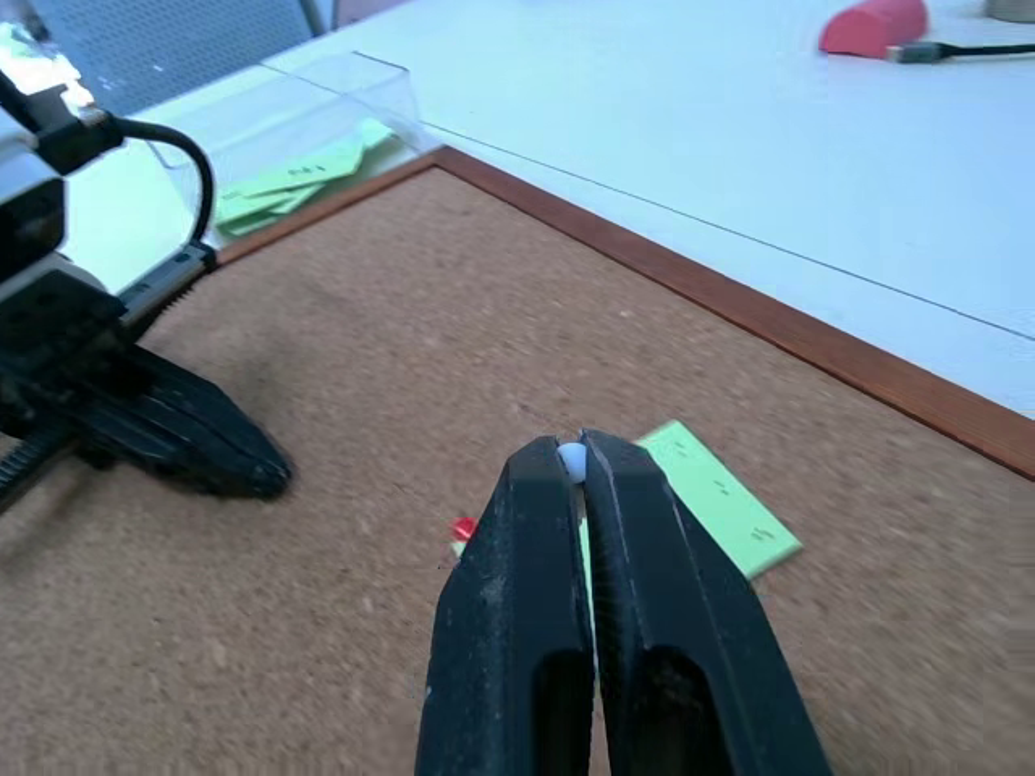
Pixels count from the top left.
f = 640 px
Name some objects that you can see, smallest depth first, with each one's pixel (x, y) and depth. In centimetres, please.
- green sticky note: [751, 535]; 16.1 cm
- cork board: [400, 345]; 24.8 cm
- green sticky note: [240, 227]; 36.2 cm
- black USB cable: [919, 50]; 36.3 cm
- green sticky note: [232, 204]; 36.3 cm
- green sticky note: [296, 198]; 36.9 cm
- green sticky note: [324, 165]; 38.4 cm
- green sticky note: [371, 131]; 40.2 cm

